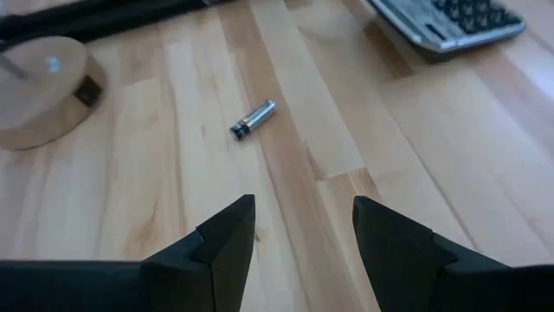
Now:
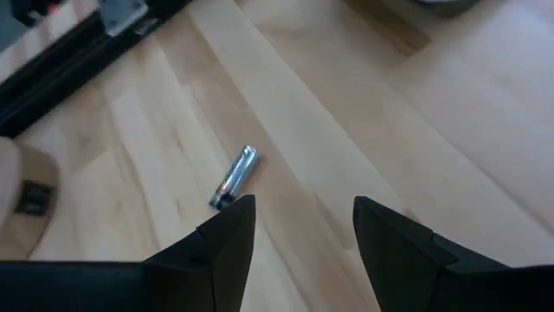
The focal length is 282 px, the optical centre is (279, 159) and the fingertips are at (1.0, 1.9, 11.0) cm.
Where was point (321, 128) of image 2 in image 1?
[324, 106]
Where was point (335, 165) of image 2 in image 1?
[326, 132]
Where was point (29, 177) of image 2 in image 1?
[90, 74]
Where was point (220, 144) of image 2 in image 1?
[247, 95]
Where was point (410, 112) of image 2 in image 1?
[388, 117]
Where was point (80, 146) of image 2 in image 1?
[131, 68]
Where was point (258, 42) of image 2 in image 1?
[296, 38]
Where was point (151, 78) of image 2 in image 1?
[206, 38]
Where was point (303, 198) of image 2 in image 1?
[297, 145]
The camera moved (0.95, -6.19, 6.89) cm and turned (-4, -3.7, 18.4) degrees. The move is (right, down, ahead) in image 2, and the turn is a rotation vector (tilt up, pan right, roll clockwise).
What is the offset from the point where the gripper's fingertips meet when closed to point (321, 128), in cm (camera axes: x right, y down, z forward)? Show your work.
Same point in image 1: (324, 106)
Lens distortion: small
Corrected for the turn = (324, 106) rotated by (4, 3.7, -18.4) degrees = (321, 70)
Parallax in y = 70 - 128 = -58 px
Pixels from centre = 70 - 159 = -89 px
Depth = (focal length * move down - pixels from centre * move ahead) / parallax = (282 * (-6.19) - (-89) * 6.89) / (-58) = (-1745.58 - (-613.21)) / (-58) = -1132.37 / (-58) = 19.5 cm
Right of the camera = (x - centre x) * depth / focal length = (321 - 279) * 19.5 / 282 = 2.9 cm
Down from the camera = (y - centre y) * depth / focal length = (128 - 159) * 19.5 / 282 = -2.1 cm
Offset = (right, down, depth) - fingertips = (2.9, -2.1, 19.5) - (1.0, 1.9, 11.0) = (1.9, -4.0, 8.5) cm
Would closing now pinch that exact spot? no
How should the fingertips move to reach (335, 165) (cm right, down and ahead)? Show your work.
Same point in image 1: (326, 132)
Lens distortion: small
Corrected for the turn = (326, 132) rotated by (4, 3.7, -18.4) degrees = (331, 95)
Parallax in y = 95 - 165 = -70 px
Pixels from centre = 95 - 159 = -64 px
Depth = (focal length * move down - pixels from centre * move ahead) / parallax = (282 * (-6.19) - (-64) * 6.89) / (-70) = (-1745.58 - (-440.96)) / (-70) = -1304.62 / (-70) = 18.6 cm
Right of the camera = (x - centre x) * depth / focal length = (335 - 279) * 18.6 / 282 = 3.7 cm
Down from the camera = (y - centre y) * depth / focal length = (165 - 159) * 18.6 / 282 = 0.4 cm
Offset = (right, down, depth) - fingertips = (3.7, 0.4, 18.6) - (1.0, 1.9, 11.0) = (2.7, -1.5, 7.6) cm
Would closing now pinch that exact spot? no
